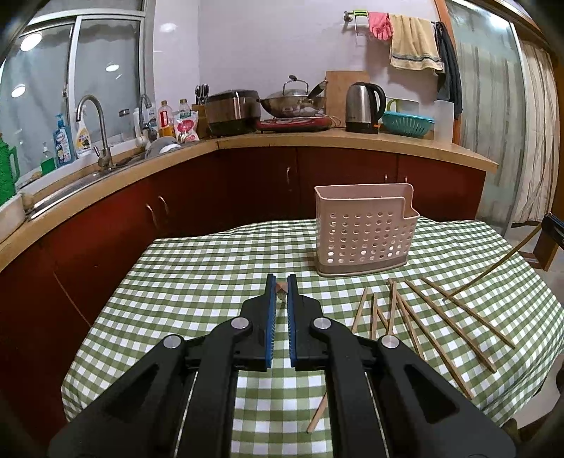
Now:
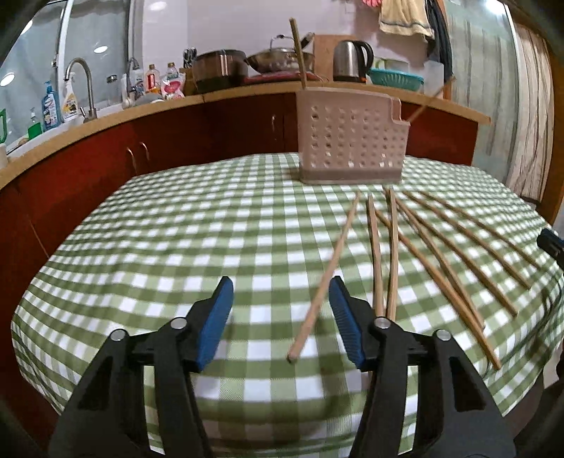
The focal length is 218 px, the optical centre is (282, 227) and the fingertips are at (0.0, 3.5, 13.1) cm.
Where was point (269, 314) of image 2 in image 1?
[294, 405]
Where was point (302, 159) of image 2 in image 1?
[319, 251]
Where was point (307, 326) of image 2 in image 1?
[319, 412]
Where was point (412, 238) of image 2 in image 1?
[403, 338]
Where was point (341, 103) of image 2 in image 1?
[357, 209]
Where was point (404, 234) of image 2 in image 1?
[398, 333]
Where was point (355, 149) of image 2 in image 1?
[367, 247]
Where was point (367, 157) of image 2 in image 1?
[378, 252]
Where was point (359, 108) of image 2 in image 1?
[373, 212]
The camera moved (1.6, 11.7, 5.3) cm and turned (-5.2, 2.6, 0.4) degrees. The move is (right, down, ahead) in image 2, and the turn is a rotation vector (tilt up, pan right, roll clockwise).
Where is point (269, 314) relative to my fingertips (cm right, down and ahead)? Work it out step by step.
In image 1: (294, 405)
Lens distortion: too large to triangulate
Depth by eye: about 14.5 cm
Right of the camera: about -0.9 cm
Down from the camera: about 6.1 cm
From the fingertips = (right, down, depth) - fingertips = (-0.9, 6.1, 14.5) - (0.0, 3.5, 13.1) = (-0.9, 2.6, 1.4) cm
Between the fingers? no
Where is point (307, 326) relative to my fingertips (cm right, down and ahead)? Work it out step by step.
In image 1: (319, 412)
Lens distortion: too large to triangulate
Depth by eye: about 13.6 cm
Right of the camera: about 1.7 cm
Down from the camera: about 6.7 cm
From the fingertips = (right, down, depth) - fingertips = (1.7, 6.7, 13.6) - (0.0, 3.5, 13.1) = (1.7, 3.2, 0.5) cm
Between the fingers? no
